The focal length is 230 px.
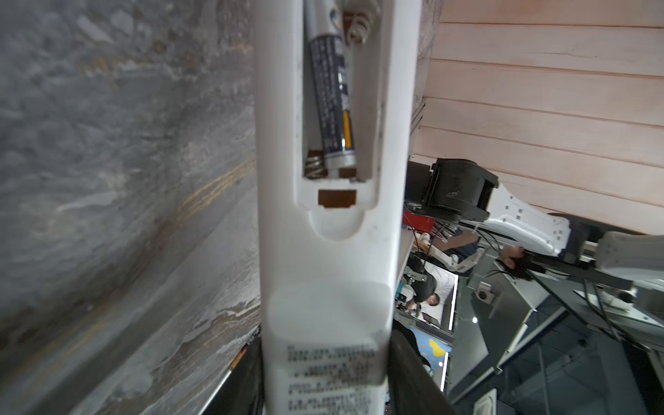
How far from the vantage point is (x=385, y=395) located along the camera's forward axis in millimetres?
87

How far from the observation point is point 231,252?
117 millimetres

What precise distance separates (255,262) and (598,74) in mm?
702

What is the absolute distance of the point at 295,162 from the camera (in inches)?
2.58

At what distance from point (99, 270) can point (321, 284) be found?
0.216 feet

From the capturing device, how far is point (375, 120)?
0.067 m

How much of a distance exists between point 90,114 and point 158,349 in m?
0.084

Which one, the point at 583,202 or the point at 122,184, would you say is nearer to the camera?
the point at 122,184

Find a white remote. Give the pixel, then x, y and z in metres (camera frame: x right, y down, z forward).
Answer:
(323,251), at (0.000, 0.011, 0.072)

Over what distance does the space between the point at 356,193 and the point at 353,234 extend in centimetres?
1.2

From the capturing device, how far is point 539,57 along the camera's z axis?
1.544 ft

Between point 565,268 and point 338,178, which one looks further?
point 565,268

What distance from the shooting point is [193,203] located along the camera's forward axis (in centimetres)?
9.0

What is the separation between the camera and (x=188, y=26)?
0.230 ft

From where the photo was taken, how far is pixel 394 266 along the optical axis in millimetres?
77

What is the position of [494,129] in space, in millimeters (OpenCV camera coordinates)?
(411, -193, 564)

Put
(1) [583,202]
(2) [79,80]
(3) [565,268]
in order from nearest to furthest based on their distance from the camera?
(2) [79,80] < (3) [565,268] < (1) [583,202]

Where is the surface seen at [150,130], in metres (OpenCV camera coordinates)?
(-0.052, -0.024, 0.070)
